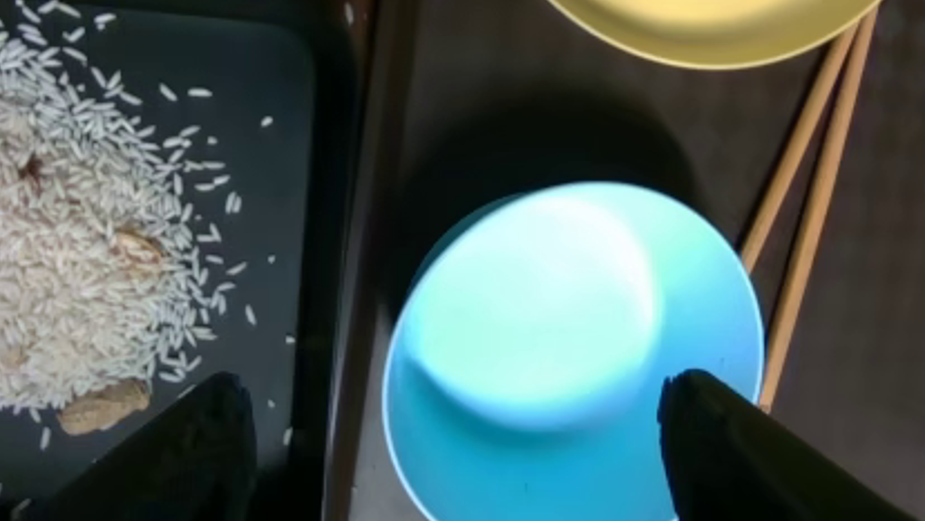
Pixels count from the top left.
Q1. For alignment with the light blue bowl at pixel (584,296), what lateral step should the arm take, in centimeters? Return JSON. Positive means right.
A1. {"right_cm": 4.8}

Q2. Distance the end effector must still advance to draw even with the light blue bowl, in centimeters? Return JSON.
A2. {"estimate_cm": 14.0}

